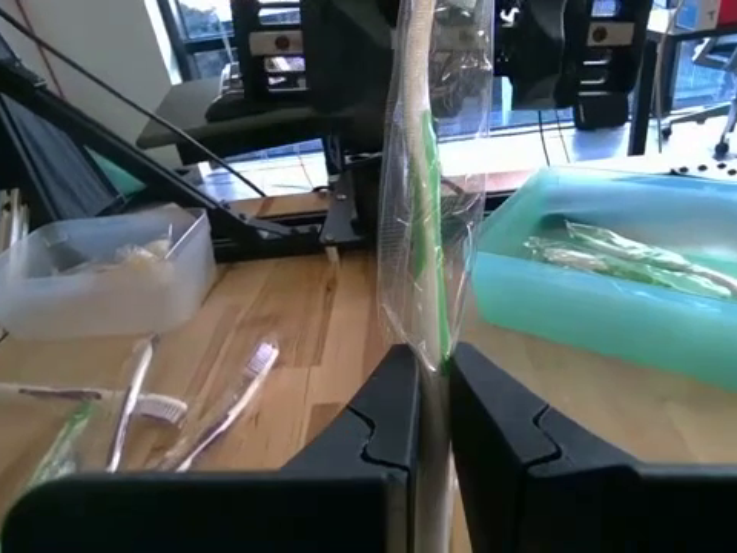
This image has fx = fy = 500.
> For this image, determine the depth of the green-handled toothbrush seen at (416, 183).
Approximately 0.110 m
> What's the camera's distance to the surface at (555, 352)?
Approximately 0.350 m
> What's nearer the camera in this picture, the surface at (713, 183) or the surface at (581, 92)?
The surface at (581, 92)
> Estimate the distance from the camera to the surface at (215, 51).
Approximately 3.289 m
